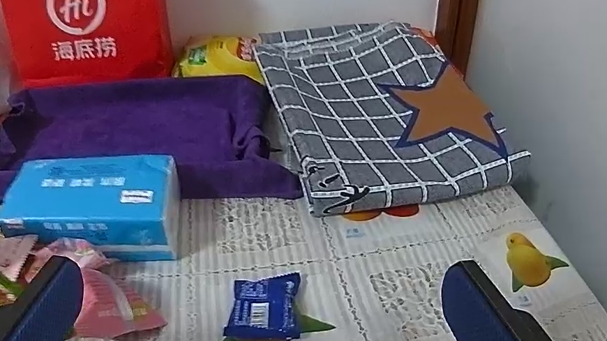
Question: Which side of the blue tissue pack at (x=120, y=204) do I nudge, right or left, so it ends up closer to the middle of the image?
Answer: left

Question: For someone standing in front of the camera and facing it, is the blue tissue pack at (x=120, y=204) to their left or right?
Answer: right

